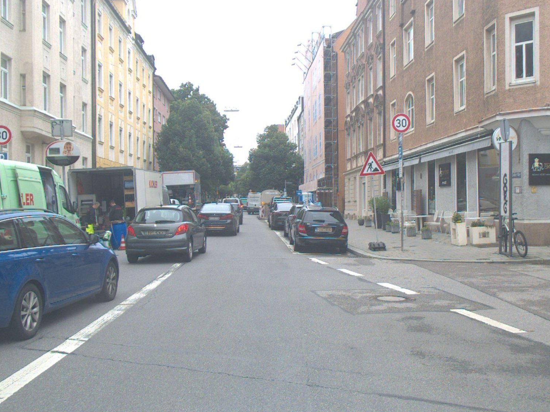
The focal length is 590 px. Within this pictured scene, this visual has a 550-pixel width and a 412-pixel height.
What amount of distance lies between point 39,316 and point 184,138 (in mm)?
58850

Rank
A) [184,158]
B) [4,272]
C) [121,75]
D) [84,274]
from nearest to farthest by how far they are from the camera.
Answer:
[4,272] → [84,274] → [121,75] → [184,158]

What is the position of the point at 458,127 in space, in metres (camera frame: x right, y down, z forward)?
(7.29, -2.99, 23.44)

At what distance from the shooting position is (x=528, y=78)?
17856mm

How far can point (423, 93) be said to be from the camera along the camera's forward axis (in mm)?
28206

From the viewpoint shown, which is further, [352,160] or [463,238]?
[352,160]

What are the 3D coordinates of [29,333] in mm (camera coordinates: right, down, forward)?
(-2763, 1374, 6798)

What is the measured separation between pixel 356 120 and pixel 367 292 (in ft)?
115

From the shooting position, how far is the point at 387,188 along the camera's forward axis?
35736 mm

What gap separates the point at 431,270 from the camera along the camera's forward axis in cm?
1350

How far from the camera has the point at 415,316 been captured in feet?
26.6

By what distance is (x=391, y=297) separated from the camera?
9721 mm

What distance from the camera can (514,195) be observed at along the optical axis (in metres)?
18.6

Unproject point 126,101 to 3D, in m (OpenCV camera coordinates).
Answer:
(-13.39, -8.91, 53.78)

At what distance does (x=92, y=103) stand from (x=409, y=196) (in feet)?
78.4

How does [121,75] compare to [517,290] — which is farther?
[121,75]

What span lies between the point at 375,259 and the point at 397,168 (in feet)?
57.1

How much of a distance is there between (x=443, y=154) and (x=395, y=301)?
642 inches

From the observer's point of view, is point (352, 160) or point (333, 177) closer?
point (352, 160)

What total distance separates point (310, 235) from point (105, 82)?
107 feet

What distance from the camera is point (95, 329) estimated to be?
7.39 meters

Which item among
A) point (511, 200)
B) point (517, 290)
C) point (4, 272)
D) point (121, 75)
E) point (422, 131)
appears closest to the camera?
point (4, 272)

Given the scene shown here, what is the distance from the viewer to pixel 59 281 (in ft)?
25.0
